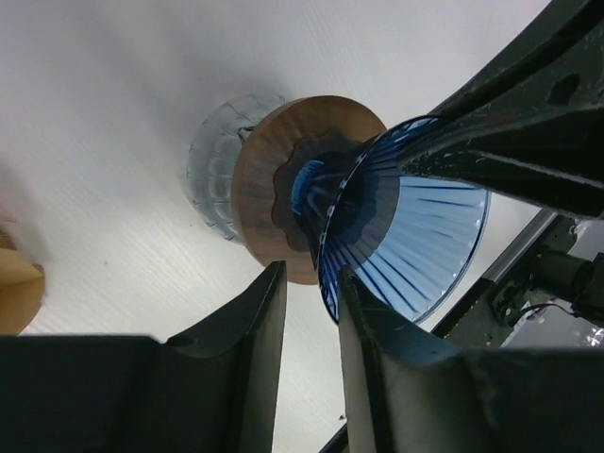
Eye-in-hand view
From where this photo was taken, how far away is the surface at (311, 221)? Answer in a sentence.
Looking through the camera, the surface at (311, 221) is about 16.2 centimetres away.
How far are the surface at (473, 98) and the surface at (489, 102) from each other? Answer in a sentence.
The estimated distance from the surface at (489, 102) to the surface at (473, 98) is 0.9 centimetres.
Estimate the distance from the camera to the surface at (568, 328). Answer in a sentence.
The distance from the camera to the surface at (568, 328) is 66.7 centimetres.
